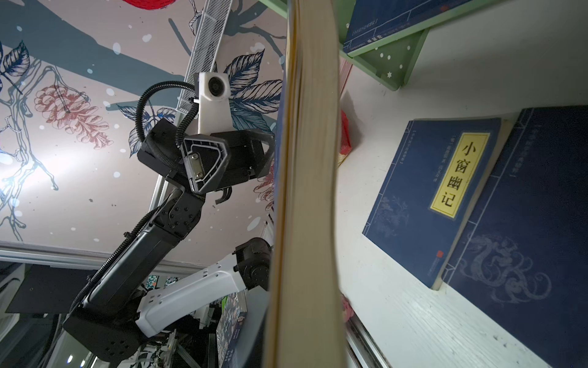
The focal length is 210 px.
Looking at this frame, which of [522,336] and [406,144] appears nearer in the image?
[522,336]

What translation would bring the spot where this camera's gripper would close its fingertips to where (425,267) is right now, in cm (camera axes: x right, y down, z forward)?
(15.8, 4.6, 15.1)

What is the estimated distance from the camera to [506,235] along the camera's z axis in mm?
191

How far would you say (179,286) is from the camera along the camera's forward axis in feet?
1.336

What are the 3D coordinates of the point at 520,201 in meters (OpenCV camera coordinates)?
(0.207, 0.017, 0.187)

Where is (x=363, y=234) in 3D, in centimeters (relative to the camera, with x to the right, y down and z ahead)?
(11.8, 8.4, 34.4)

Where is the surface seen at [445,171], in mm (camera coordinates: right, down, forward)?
(187, -11, 253)

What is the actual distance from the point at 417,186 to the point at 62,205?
2.831 ft

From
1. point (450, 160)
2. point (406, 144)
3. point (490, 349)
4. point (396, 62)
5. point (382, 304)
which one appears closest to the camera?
point (490, 349)

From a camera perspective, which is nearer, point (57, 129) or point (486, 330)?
point (486, 330)

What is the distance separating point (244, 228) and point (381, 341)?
2.438ft

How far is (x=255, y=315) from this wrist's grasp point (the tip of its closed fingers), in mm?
661

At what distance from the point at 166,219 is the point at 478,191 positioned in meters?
0.419

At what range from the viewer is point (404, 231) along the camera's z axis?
0.922ft

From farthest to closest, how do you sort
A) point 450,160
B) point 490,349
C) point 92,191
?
1. point 92,191
2. point 450,160
3. point 490,349

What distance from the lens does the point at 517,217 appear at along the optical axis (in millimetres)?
187

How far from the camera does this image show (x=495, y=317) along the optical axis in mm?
180

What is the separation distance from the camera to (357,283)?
0.339 meters

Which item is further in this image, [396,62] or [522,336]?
[396,62]

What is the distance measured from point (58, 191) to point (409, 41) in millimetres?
896

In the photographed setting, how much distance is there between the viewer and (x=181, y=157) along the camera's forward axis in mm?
320

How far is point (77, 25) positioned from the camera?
49.2 centimetres

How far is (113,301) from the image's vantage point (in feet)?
1.131

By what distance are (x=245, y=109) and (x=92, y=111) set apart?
15.62 inches

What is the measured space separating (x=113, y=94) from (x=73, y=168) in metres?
0.218

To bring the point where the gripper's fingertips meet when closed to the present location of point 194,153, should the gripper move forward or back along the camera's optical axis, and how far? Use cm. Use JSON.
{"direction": "forward", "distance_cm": 15.2}

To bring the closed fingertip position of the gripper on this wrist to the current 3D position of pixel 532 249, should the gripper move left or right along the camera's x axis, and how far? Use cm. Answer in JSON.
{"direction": "right", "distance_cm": 20.2}
